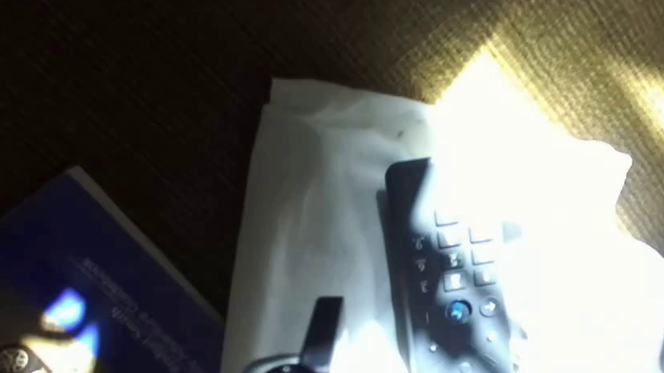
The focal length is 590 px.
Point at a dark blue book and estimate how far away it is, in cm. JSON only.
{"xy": [57, 319], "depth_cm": 25.7}
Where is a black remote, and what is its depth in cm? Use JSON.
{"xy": [444, 244], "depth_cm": 24.5}
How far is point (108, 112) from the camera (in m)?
0.24
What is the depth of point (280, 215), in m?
0.23
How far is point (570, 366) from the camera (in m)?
0.27
